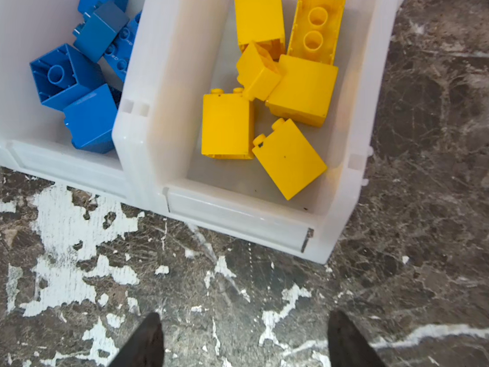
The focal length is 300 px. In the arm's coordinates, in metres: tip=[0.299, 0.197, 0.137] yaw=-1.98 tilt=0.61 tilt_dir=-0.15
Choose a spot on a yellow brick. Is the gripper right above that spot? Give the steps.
Yellow brick: pixel (288, 158)
Where the gripper would land: (272, 254)
Offset right in the picture ≈ 0.015 m
Offset up in the picture ≈ 0.062 m
Picture right, in the arm's axes = (cos(yaw), sin(yaw)) = (cos(-1.98), sin(-1.98)) = (-0.398, -0.917)
Picture up, in the arm's axes = (-sin(yaw), cos(yaw)) = (0.917, -0.398)
Move = offset right × picture right + offset up × picture up = 0.015 × (-0.398, -0.917) + 0.062 × (0.917, -0.398) = (0.051, -0.038) m
Target = tip + move = (0.299, 0.197) + (0.051, -0.038) = (0.350, 0.159) m
Length of the move = √(0.051² + (-0.038)²) = 0.064 m
Lined up (within 0.02 m)? 0.064 ≥ 0.02, so no
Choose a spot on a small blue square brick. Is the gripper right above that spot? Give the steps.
Small blue square brick: pixel (66, 75)
Where the gripper would land: (272, 254)
Offset right in the picture ≈ -0.140 m
Offset up in the picture ≈ 0.119 m
Picture right, in the arm's axes = (cos(yaw), sin(yaw)) = (cos(-1.98), sin(-1.98)) = (-0.398, -0.917)
Picture up, in the arm's axes = (-sin(yaw), cos(yaw)) = (0.917, -0.398)
Move = offset right × picture right + offset up × picture up = -0.140 × (-0.398, -0.917) + 0.119 × (0.917, -0.398) = (0.165, 0.081) m
Target = tip + move = (0.299, 0.197) + (0.165, 0.081) = (0.464, 0.278) m
Length of the move = √(0.165² + 0.081²) = 0.184 m
Lined up (within 0.02 m)? 0.184 ≥ 0.02, so no
